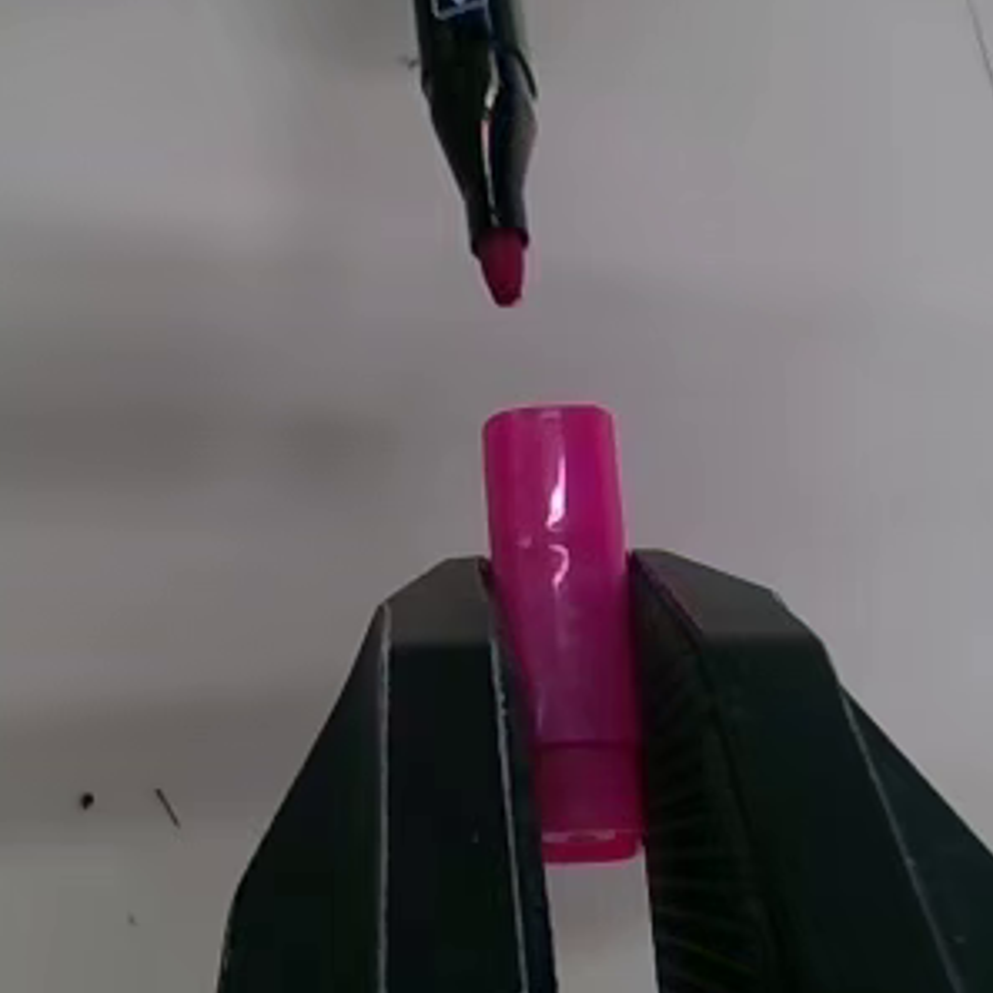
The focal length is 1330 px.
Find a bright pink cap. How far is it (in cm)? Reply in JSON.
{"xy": [553, 576], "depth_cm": 9.5}
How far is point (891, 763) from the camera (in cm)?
6.9
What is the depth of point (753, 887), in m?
0.064
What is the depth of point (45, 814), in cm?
14.5
